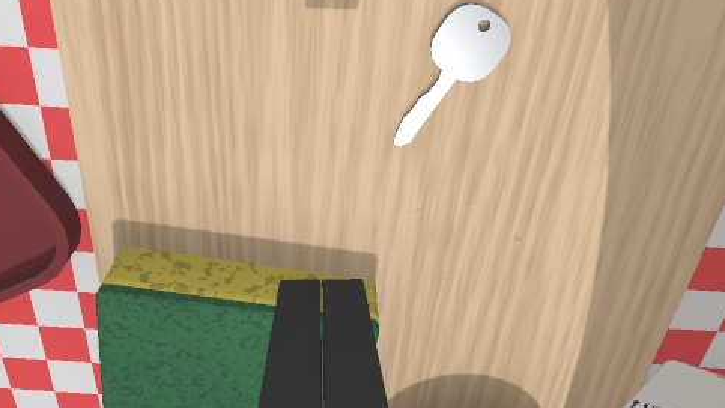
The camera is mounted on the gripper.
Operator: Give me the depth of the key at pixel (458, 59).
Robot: Measured from the camera, the key at pixel (458, 59) is 197 mm away.
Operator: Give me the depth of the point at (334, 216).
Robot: Measured from the camera, the point at (334, 216) is 230 mm away.
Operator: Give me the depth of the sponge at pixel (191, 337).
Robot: Measured from the camera, the sponge at pixel (191, 337) is 220 mm away.
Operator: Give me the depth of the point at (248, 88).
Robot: Measured from the camera, the point at (248, 88) is 203 mm away.
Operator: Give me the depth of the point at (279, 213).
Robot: Measured from the camera, the point at (279, 213) is 229 mm away.
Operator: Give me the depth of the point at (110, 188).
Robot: Measured from the camera, the point at (110, 188) is 221 mm away.
